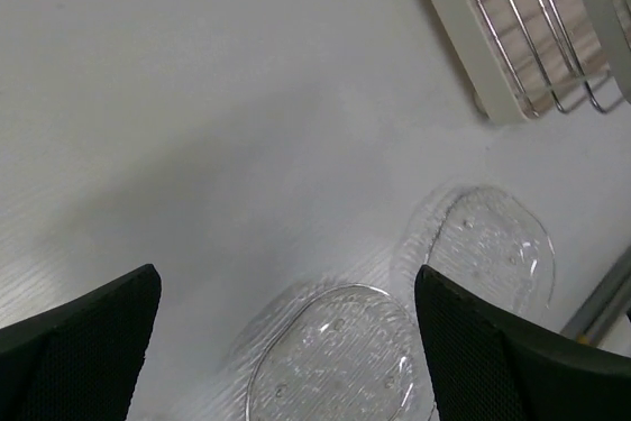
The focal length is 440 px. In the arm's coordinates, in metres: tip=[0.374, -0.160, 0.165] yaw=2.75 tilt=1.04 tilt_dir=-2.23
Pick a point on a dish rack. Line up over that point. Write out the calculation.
Dish rack: pixel (542, 35)
Going straight down, the gripper lands at: (198, 267)
Offset right in the image ≈ 0.301 m
Offset up in the image ≈ 0.214 m
Image right, in the arm's axes = (cos(yaw), sin(yaw)) = (cos(2.75), sin(2.75)) = (-0.924, 0.382)
Image up, in the arm's axes = (-sin(yaw), cos(yaw)) = (-0.382, -0.924)
Move = offset right × image right + offset up × image up = 0.301 × (-0.924, 0.382) + 0.214 × (-0.382, -0.924) = (-0.360, -0.083) m
New position = tip + move = (0.374, -0.160) + (-0.360, -0.083) = (0.014, -0.243) m
Length of the move = √((-0.360)² + (-0.083)²) = 0.369 m
Lined up already (within 0.02 m)? 0.369 ≥ 0.02, so no
